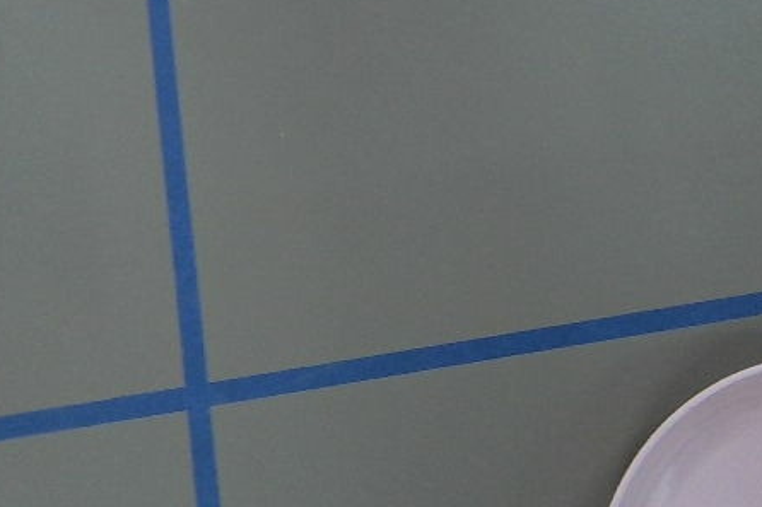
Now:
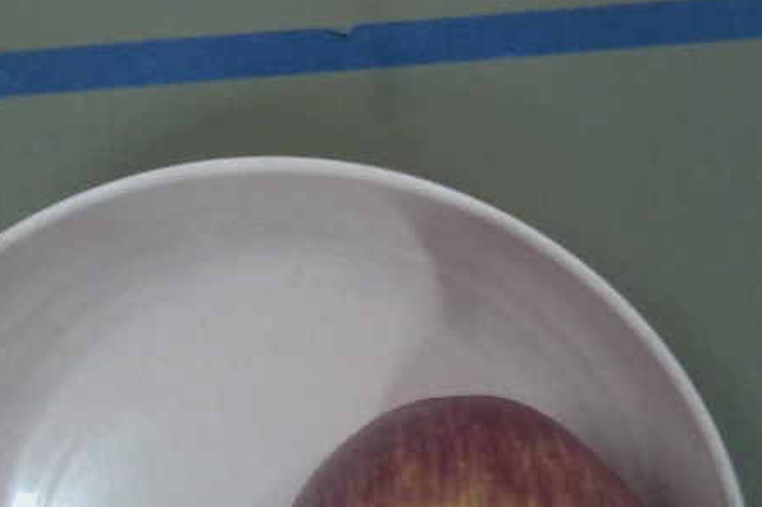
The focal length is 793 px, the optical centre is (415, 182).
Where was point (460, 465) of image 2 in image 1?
out of view
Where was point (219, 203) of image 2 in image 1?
out of view
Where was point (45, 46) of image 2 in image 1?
[645, 308]
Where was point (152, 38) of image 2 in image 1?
[696, 300]
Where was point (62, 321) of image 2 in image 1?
[685, 446]
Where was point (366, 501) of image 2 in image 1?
out of view
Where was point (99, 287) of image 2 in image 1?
[704, 427]
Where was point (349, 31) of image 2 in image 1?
out of view
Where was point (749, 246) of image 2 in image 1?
out of view
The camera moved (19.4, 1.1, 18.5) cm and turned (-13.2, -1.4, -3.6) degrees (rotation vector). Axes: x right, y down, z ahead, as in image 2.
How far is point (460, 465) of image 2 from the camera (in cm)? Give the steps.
Same point in image 1: out of view, so can't triangulate
Estimated depth ≈ 14.2 cm
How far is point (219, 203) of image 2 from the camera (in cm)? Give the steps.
Same point in image 1: out of view, so can't triangulate
Estimated depth ≈ 15.9 cm
